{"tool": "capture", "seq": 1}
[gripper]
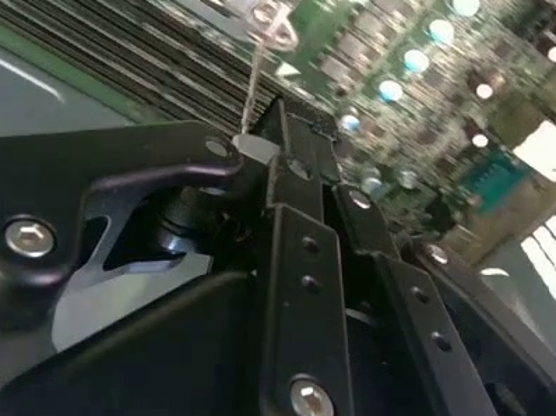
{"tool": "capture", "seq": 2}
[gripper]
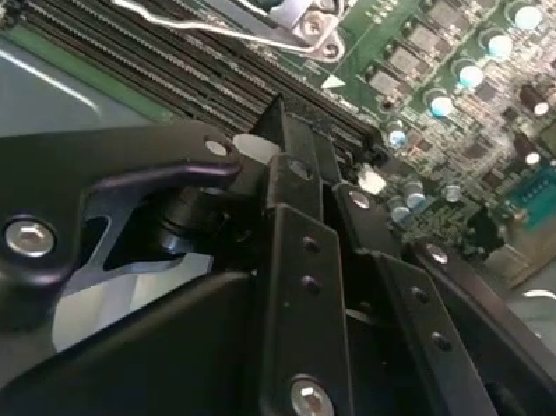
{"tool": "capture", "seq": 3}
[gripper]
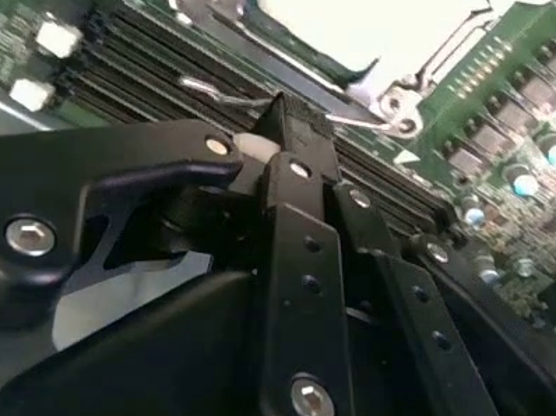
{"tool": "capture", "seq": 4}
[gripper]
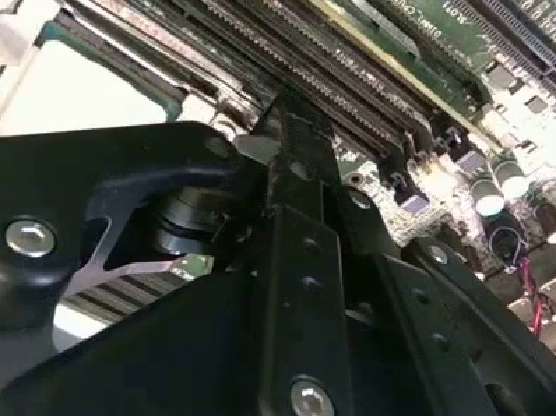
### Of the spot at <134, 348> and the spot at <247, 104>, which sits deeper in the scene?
The spot at <247, 104>

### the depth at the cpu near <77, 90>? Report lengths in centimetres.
15.0 cm

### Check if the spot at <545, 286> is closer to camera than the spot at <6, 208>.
No

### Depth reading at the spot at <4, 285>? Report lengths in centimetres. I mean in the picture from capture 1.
6.7 cm

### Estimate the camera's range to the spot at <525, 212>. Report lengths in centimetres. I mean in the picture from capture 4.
18.4 cm

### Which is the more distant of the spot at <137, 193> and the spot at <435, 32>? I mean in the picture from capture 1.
The spot at <435, 32>

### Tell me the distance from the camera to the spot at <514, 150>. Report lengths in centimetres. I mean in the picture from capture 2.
22.8 cm

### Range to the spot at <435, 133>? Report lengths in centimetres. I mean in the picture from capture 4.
15.5 cm

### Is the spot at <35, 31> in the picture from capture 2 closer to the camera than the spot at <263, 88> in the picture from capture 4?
No

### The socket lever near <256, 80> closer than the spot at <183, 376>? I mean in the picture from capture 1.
No

